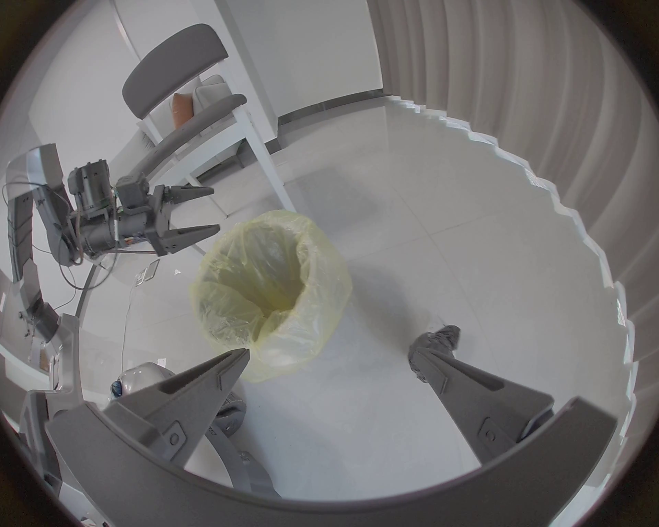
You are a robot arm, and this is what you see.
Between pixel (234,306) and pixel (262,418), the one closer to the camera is pixel (234,306).
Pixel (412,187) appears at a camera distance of 60.5 centimeters.
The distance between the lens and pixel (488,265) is 39.1 centimeters.
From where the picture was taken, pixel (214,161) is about 99.6 centimeters away.
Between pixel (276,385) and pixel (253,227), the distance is 37.9 centimeters.
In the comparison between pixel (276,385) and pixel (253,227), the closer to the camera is pixel (253,227).
